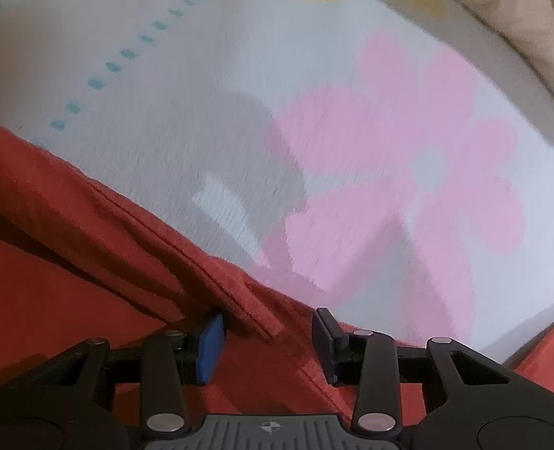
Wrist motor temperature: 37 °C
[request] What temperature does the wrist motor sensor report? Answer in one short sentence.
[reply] The wrist motor is at 37 °C.
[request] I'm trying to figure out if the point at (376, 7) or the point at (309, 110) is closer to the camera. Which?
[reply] The point at (309, 110).
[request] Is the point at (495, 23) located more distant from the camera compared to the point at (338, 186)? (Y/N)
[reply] Y.
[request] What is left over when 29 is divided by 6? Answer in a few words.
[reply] A remainder of 5
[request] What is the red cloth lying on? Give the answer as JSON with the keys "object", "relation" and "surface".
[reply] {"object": "red cloth", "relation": "on", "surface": "pale patterned fabric"}
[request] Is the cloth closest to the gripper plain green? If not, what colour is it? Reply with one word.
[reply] Red
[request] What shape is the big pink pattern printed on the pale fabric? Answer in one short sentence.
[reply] It is shaped like a flower with rounded petals.
